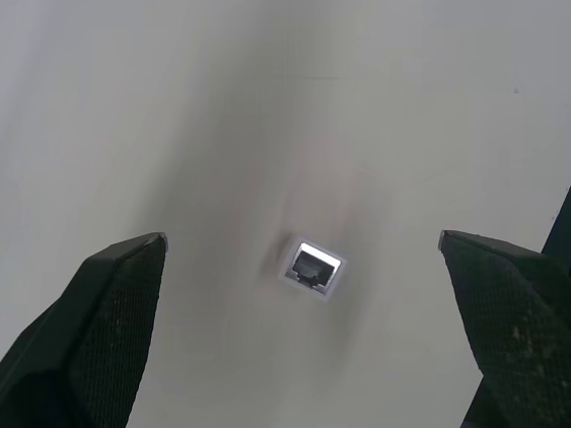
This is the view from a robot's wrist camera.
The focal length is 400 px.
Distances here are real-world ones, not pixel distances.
The distance separating pixel (562, 311) and pixel (213, 133) is roughly 5.4 inches.
Taking depth into account, the white coupler at (313, 266) and pixel (57, 302) are 4.3 inches apart.
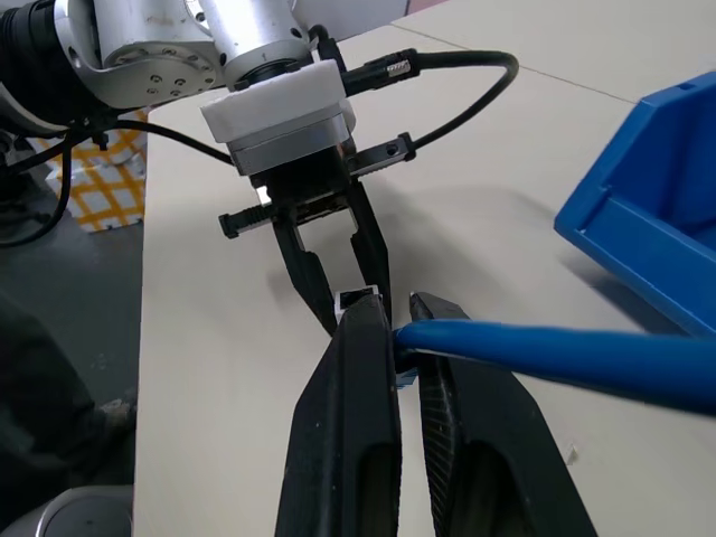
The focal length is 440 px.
The distance separating pixel (153, 96) and pixel (299, 112) is roughly 4.7 inches.
Taking depth into account, pixel (145, 298) and pixel (188, 359) are 2.8 inches apart.
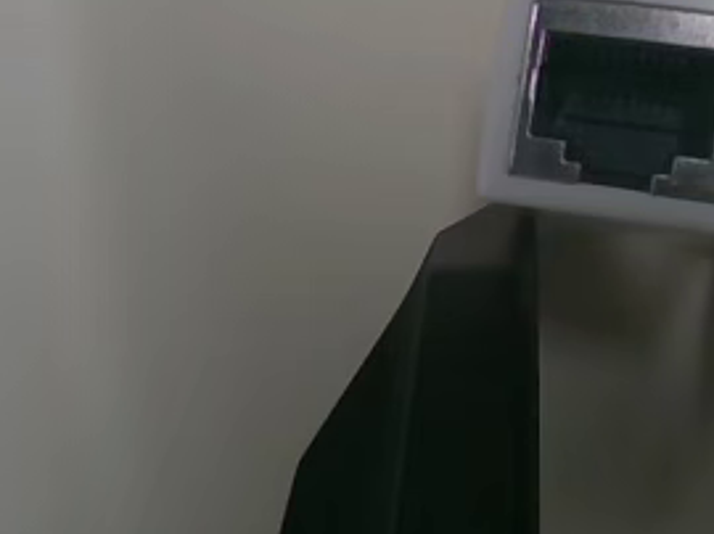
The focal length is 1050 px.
The distance separating the coupler at (630, 88) and pixel (339, 196) is roughly 1.4 inches.
Taking depth into account, pixel (596, 48) and pixel (80, 297) are 2.4 inches apart.
